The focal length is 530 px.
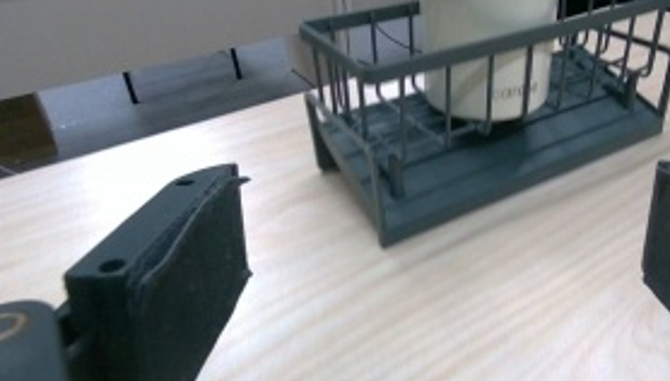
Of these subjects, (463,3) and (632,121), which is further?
(632,121)

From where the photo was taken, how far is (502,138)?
344 mm

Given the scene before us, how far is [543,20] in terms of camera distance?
0.889 feet

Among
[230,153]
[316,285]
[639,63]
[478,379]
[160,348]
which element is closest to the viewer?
[160,348]

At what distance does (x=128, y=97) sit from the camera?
225.5 cm

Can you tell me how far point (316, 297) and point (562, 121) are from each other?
0.681ft

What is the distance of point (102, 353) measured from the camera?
7.3cm

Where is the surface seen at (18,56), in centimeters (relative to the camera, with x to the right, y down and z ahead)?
(-81.1, -34.9, 144.2)

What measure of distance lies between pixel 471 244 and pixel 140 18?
144.0cm

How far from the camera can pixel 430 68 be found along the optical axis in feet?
0.81

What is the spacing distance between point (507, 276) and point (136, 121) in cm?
197.9

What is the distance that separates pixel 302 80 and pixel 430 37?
6.516 feet

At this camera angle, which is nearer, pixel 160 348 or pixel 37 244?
pixel 160 348

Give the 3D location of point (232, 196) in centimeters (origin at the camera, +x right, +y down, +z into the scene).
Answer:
(-1.8, 0.1, 9.9)

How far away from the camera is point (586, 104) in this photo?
0.36 metres

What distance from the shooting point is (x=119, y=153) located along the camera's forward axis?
43.1 centimetres

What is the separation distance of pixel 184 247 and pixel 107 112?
2263 millimetres

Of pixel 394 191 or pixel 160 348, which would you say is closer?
pixel 160 348

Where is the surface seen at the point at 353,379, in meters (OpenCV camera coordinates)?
(0.009, 0.084, 0.240)

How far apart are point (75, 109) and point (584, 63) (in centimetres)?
218.6

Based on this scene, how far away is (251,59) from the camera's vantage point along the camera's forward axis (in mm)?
2508

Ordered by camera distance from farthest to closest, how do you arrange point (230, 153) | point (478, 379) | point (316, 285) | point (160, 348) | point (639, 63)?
1. point (639, 63)
2. point (230, 153)
3. point (316, 285)
4. point (478, 379)
5. point (160, 348)

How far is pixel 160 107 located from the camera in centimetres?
214.5
